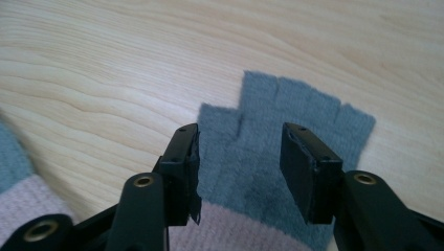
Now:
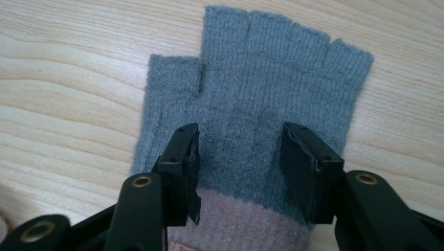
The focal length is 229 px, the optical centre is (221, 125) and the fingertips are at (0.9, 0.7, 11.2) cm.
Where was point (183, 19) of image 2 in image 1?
[225, 76]
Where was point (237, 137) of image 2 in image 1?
[265, 173]
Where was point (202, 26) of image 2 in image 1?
[241, 84]
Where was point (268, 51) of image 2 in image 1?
[291, 109]
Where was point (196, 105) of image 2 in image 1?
[233, 145]
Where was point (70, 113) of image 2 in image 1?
[133, 142]
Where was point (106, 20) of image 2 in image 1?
[165, 73]
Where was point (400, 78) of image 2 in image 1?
[399, 138]
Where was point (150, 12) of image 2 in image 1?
[200, 69]
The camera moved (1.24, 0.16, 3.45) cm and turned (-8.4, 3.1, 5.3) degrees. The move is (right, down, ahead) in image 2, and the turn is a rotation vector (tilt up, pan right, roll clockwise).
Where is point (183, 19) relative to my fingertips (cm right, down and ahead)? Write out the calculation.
In image 1: (225, 76)
Lens distortion: small
Without the rotation = (225, 76) rotated by (8.4, -3.1, -5.3) degrees = (206, 40)
Shift in x = 206 - 183 = 23 px
Pixels from centre = 206 - 221 = -15 px
Depth = (focal length · move right - pixels from centre · move ahead) / shift = (229 · 1.24 - (-15) · 3.45) / 23 = (283.96 - (-51.75)) / 23 = 335.71 / 23 = 14.6 cm
Right of the camera = (x - centre x) · depth / focal length = (183 - 221) · 14.6 / 229 = -2.4 cm
Down from the camera = (y - centre y) · depth / focal length = (19 - 125) · 14.6 / 229 = -6.8 cm
From the fingertips = (right, down, depth) - fingertips = (-2.4, -6.8, 14.6) - (0.9, 0.7, 11.2) = (-3.3, -7.5, 3.4) cm
Between the fingers? no
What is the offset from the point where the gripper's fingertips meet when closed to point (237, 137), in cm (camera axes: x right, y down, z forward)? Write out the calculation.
In image 1: (265, 173)
Lens distortion: small
Without the rotation = (265, 173) rotated by (8.4, -3.1, -5.3) degrees = (254, 135)
Shift in x = 254 - 237 = 17 px
Pixels from centre = 254 - 221 = 33 px
Depth = (focal length · move right - pixels from centre · move ahead) / shift = (229 · 1.24 - 33 · 3.45) / 17 = (283.96 - 113.85) / 17 = 170.11 / 17 = 10.0 cm
Right of the camera = (x - centre x) · depth / focal length = (237 - 221) · 10.0 / 229 = 0.7 cm
Down from the camera = (y - centre y) · depth / focal length = (137 - 125) · 10.0 / 229 = 0.5 cm
From the fingertips = (right, down, depth) - fingertips = (0.7, 0.5, 10.0) - (0.9, 0.7, 11.2) = (-0.2, -0.2, -1.2) cm
Between the fingers? yes
